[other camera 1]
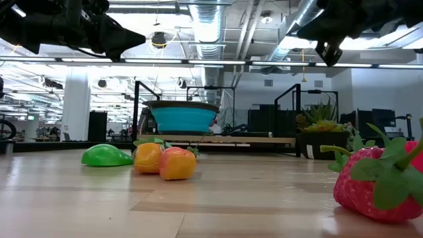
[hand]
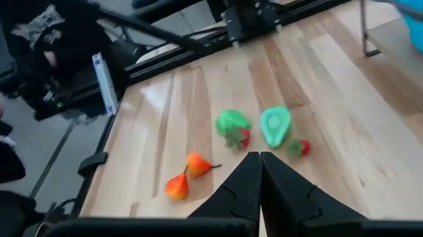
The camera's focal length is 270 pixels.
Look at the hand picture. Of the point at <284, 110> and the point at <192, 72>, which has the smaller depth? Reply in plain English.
Going with the point at <284, 110>.

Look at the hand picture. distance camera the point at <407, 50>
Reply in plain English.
I'd estimate 34.4 centimetres.

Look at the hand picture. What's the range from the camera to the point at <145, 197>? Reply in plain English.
About 42.5 centimetres from the camera.

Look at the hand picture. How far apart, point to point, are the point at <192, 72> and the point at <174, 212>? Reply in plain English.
They're about 35.9 centimetres apart.

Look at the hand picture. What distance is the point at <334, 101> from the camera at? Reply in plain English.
Approximately 40.1 centimetres.

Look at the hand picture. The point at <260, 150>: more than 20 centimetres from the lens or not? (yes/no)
yes

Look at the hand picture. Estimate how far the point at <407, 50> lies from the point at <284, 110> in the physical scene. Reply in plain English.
Roughly 18.2 centimetres.

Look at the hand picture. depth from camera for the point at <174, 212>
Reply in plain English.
The point at <174, 212> sits about 38.1 centimetres away.

